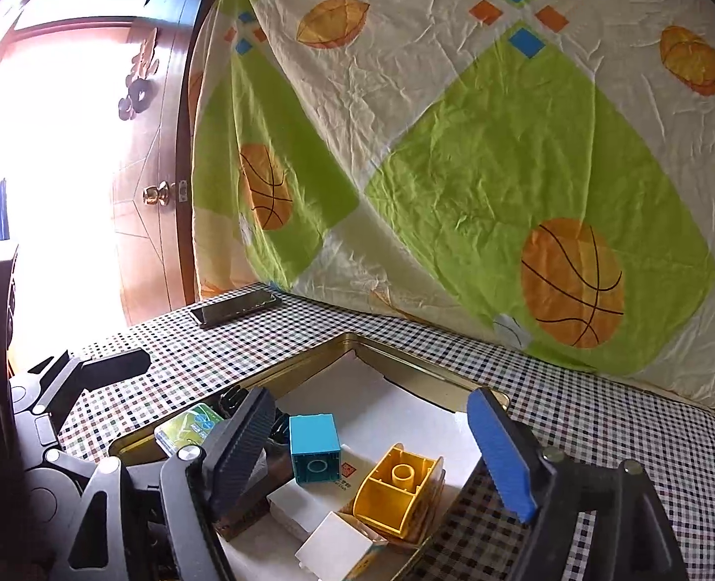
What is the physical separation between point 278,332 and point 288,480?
0.28m

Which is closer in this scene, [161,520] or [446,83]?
[161,520]

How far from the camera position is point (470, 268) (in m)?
0.38

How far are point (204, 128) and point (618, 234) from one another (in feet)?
2.46

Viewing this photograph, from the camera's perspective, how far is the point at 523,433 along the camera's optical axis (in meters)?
0.07

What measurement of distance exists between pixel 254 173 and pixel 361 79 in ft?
0.85

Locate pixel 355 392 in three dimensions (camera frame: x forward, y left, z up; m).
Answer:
(0.305, 0.003, -0.105)

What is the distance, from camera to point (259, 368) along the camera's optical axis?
0.35 m

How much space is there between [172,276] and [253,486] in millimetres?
725

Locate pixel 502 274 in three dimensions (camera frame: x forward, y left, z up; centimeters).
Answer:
(35.3, -18.1, 2.2)

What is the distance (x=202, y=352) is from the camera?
0.37 meters

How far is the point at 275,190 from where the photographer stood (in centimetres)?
51.2

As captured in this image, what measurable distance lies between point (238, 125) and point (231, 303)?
0.34 m

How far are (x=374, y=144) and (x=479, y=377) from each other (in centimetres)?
33.9

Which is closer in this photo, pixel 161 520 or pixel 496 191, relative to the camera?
pixel 161 520

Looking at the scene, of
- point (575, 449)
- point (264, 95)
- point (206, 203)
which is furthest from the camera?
point (206, 203)

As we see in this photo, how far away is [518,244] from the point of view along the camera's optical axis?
33.3cm

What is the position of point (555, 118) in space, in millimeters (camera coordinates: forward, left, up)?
(262, -228, 207)

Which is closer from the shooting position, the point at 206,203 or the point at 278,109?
the point at 278,109

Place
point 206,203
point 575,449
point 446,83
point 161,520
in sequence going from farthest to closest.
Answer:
1. point 206,203
2. point 446,83
3. point 575,449
4. point 161,520

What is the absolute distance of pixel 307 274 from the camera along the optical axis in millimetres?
525

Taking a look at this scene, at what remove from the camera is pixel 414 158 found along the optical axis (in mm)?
370

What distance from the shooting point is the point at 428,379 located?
0.30 metres
